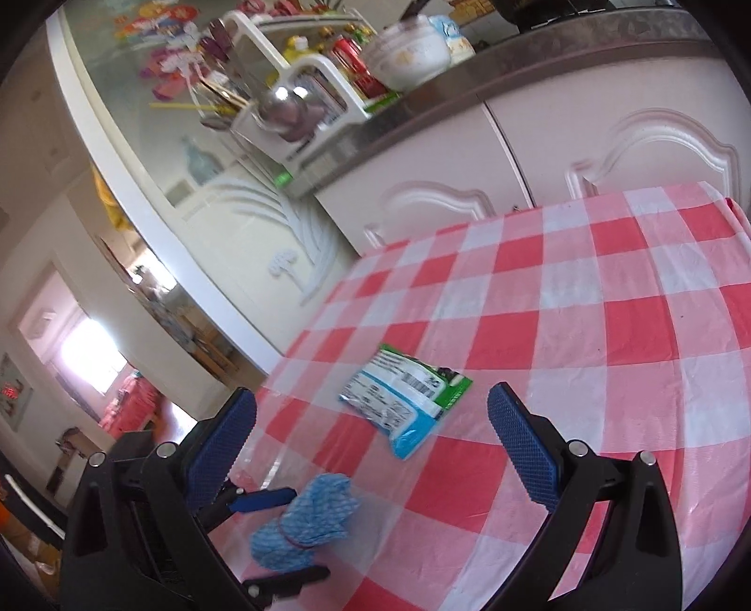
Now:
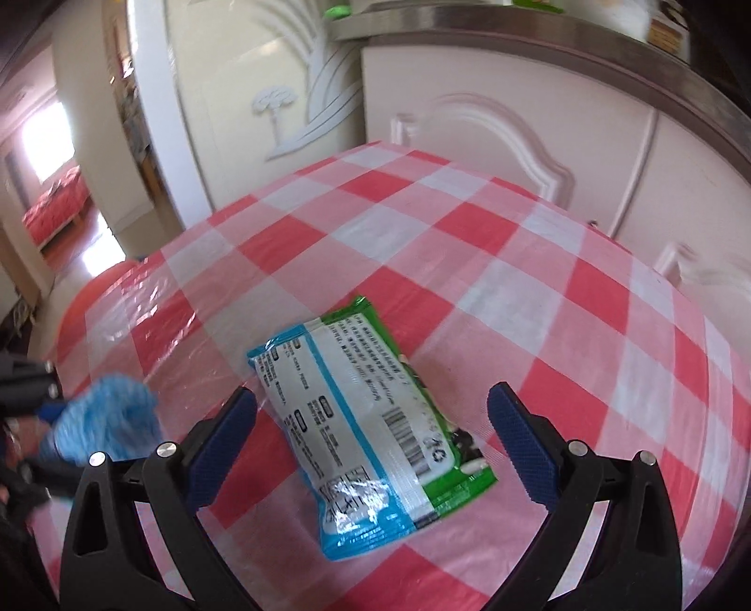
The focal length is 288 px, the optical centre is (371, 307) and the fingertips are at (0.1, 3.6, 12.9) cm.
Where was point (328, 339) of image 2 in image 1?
[370, 366]
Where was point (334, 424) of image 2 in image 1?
[380, 392]
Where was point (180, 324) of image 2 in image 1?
[297, 410]
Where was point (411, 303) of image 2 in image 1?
[408, 333]
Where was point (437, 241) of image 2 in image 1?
[413, 294]
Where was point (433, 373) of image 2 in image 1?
[426, 355]
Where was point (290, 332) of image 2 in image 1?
[354, 375]
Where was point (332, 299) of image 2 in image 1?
[370, 353]
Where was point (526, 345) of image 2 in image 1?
[473, 314]
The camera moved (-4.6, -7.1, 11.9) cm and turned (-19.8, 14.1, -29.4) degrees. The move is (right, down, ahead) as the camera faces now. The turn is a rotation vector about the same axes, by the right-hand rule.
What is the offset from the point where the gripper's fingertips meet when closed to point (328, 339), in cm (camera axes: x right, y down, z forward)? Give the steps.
Match in image 1: (370, 366)
Lens distortion: small
With the camera's turn undone = (370, 366) rotated by (19.8, -14.1, 29.4) degrees = (296, 243)
Shift in y = 243 - 339 = -96 px
Pixels from centre = 243 - 307 = -64 px
Depth = (focal length * move down - pixels from centre * move ahead) / shift = (288 * (-7.1) - (-64) * 11.9) / (-96) = (-2044.8 - (-761.6)) / (-96) = -1283.2 / (-96) = 13.4 cm
Right of the camera = (x - centre x) * depth / focal length = (328 - 371) * 13.4 / 288 = -2.0 cm
Down from the camera = (y - centre y) * depth / focal length = (339 - 307) * 13.4 / 288 = 1.5 cm
From the fingertips = (right, down, depth) - fingertips = (-2.0, 1.5, 13.4) - (0.1, 3.6, 12.9) = (-2.1, -2.1, 0.5) cm
Would closing now pinch that exact spot? no
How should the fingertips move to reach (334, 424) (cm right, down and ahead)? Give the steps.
Match in image 1: (380, 392)
Lens distortion: small
With the camera's turn undone = (380, 392) rotated by (19.8, -14.1, 29.4) degrees = (293, 270)
Shift in y = 270 - 424 = -154 px
Pixels from centre = 270 - 307 = -37 px
Depth = (focal length * move down - pixels from centre * move ahead) / shift = (288 * (-7.1) - (-37) * 11.9) / (-154) = (-2044.8 - (-440.3)) / (-154) = -1604.5 / (-154) = 10.4 cm
Right of the camera: about -1.4 cm
Down from the camera: about 4.5 cm
From the fingertips = (right, down, depth) - fingertips = (-1.4, 4.5, 10.4) - (0.1, 3.6, 12.9) = (-1.5, 0.9, -2.5) cm
Would closing now pinch that exact spot? maybe
